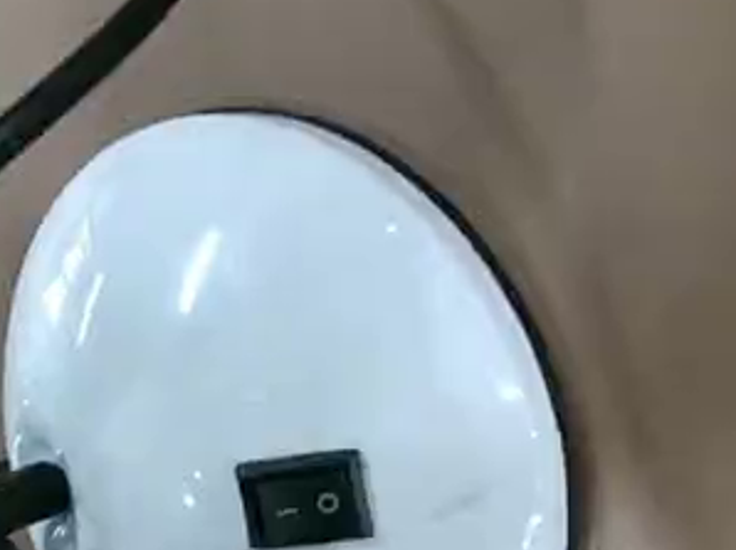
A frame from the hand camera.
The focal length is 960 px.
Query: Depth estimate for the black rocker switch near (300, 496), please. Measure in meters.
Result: Roughly 0.168 meters.
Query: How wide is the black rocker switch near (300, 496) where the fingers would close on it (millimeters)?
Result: I'd estimate 15 millimeters.
